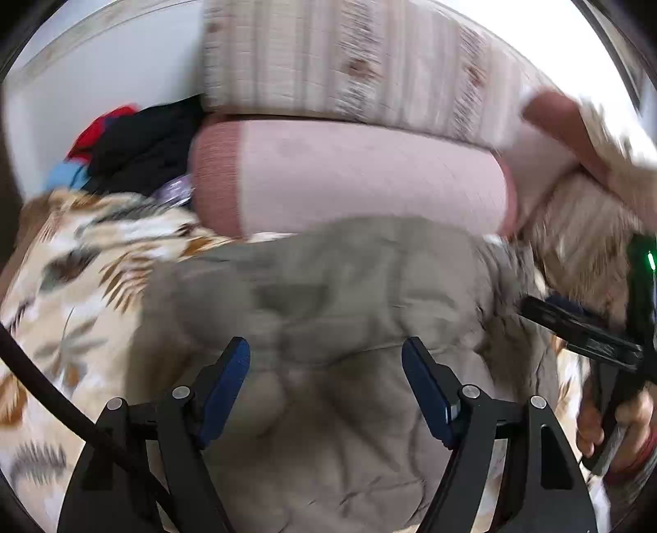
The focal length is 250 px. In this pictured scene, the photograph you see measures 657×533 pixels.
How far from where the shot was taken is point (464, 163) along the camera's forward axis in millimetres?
472

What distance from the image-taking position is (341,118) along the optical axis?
0.404 meters

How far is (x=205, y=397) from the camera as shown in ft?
0.205

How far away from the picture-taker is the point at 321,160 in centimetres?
40.4

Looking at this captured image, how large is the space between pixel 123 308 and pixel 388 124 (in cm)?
56.1

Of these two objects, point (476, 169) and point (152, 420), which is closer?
point (152, 420)

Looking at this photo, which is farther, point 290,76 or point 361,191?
point 361,191

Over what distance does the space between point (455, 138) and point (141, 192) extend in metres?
0.689

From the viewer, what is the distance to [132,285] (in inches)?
11.86

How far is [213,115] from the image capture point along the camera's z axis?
39.5 centimetres

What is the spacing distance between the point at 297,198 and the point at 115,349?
376 millimetres

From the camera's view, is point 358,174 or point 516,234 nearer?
point 358,174

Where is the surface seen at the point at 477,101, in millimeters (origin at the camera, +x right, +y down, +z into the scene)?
(349, -400, 403)

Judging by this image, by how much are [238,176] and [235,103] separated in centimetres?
13.6

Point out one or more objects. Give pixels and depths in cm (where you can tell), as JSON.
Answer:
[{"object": "pink quilted bolster cushion", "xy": [353, 176], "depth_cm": 42.2}, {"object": "puffy olive-grey quilted jacket", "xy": [349, 312]}]

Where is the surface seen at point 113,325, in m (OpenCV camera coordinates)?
(-0.299, 0.072, 0.255)

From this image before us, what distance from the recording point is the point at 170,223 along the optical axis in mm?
379

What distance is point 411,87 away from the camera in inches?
14.67
